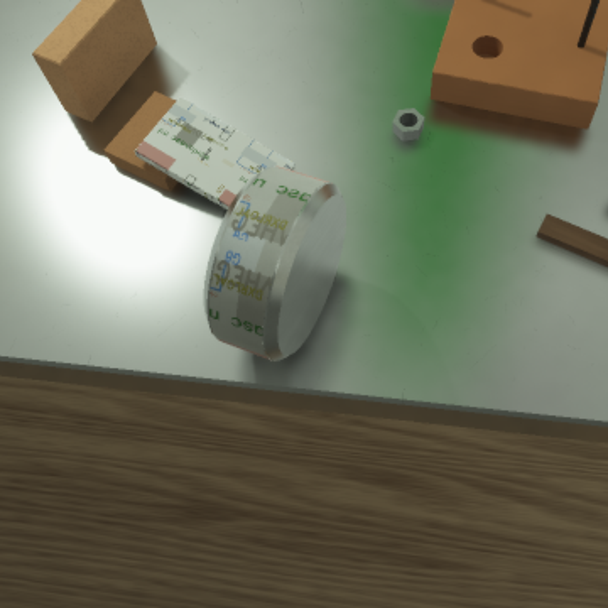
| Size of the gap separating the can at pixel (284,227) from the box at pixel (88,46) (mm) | 146 mm |
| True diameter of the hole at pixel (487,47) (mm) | 18 mm |
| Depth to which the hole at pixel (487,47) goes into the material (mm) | 14 mm |
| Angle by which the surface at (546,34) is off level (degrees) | 0 degrees |
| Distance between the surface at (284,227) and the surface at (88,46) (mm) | 197 mm |
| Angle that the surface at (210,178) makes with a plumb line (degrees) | 78 degrees |
